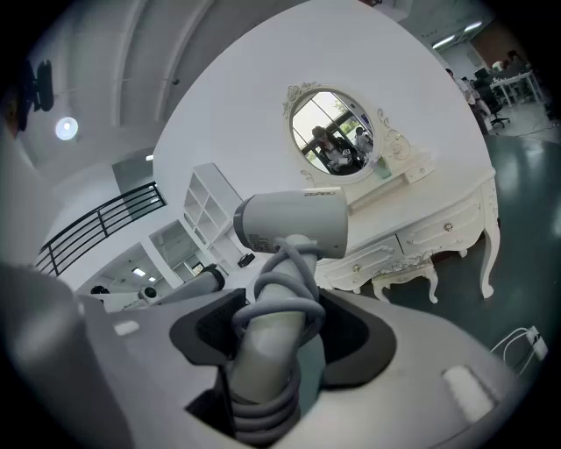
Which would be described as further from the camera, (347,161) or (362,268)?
(347,161)

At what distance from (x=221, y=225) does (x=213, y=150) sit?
0.766 m

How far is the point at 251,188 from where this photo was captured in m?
1.153

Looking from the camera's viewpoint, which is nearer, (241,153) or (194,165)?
(241,153)

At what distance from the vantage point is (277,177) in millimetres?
973

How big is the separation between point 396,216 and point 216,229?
170.4 cm

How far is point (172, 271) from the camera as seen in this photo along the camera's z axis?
81.14 inches

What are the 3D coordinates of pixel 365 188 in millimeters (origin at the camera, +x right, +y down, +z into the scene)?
(498, -194, 675)

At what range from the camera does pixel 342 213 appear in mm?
107

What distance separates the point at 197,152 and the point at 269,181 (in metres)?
1.007

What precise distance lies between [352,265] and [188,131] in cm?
197.2

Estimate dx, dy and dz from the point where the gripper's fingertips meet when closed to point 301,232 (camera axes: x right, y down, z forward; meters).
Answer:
(0.026, -0.044, 0.008)

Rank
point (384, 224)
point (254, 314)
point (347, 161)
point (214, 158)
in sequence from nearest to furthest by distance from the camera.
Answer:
1. point (254, 314)
2. point (384, 224)
3. point (347, 161)
4. point (214, 158)

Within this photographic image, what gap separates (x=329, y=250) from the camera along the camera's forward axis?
0.109m

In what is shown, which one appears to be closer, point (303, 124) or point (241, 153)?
point (303, 124)

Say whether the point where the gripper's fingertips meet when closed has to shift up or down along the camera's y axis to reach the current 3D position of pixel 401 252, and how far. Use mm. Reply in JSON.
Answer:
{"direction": "down", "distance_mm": 61}

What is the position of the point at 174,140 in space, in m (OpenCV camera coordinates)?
(-1.472, -1.144, 1.379)

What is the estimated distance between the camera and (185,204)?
4.787 ft

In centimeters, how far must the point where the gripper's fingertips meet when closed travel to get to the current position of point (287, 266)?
2.6

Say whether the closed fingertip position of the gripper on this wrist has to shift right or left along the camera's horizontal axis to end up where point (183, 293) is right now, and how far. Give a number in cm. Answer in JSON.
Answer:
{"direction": "left", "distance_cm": 7.9}

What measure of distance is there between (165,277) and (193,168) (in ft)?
7.347

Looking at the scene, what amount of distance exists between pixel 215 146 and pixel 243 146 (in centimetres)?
37.7

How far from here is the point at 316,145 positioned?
28.89 inches

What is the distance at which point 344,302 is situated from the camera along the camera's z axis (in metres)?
0.075

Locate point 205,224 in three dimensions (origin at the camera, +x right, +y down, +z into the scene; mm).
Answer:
(-936, 33, 1530)

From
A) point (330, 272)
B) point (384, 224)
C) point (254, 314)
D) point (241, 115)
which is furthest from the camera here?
point (241, 115)

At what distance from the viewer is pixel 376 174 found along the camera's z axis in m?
0.608
